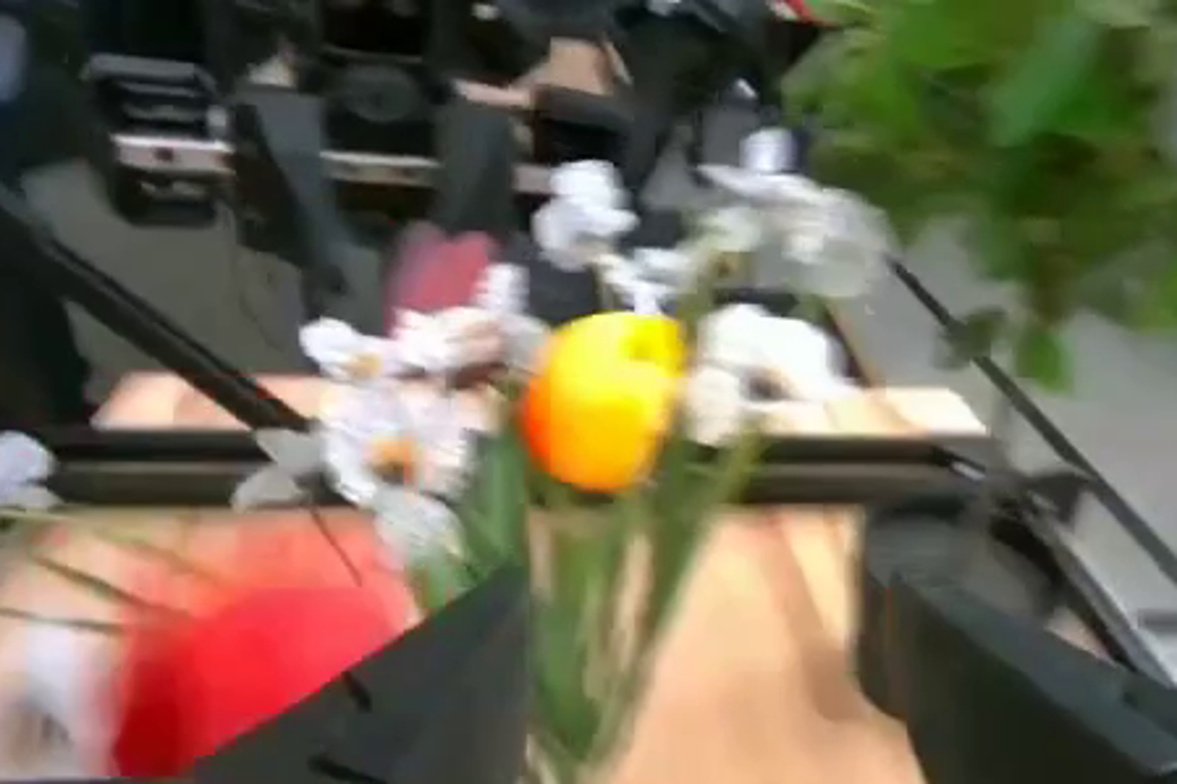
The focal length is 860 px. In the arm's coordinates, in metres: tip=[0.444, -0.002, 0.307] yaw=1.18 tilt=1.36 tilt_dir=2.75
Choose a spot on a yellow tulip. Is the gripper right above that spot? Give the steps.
Yellow tulip: pixel (606, 394)
Going straight down, the gripper lands: below the picture
Gap right in the picture ≈ -0.020 m
Gap up in the picture ≈ 0.071 m
Picture right, in the arm's axes = (cos(yaw), sin(yaw)) = (cos(1.18), sin(1.18)) = (0.381, 0.925)
Picture up, in the arm's axes = (-sin(yaw), cos(yaw)) = (-0.925, 0.381)
Move = gap right × picture right + gap up × picture up = -0.020 × (0.381, 0.925) + 0.071 × (-0.925, 0.381) = (-0.073, 0.009) m
Target = tip + move = (0.444, -0.002) + (-0.073, 0.009) = (0.371, 0.007) m
Distance to move = √((-0.073)² + 0.009²) = 0.074 m
Lined up (within 0.02 m)? 0.074 ≥ 0.02, so no
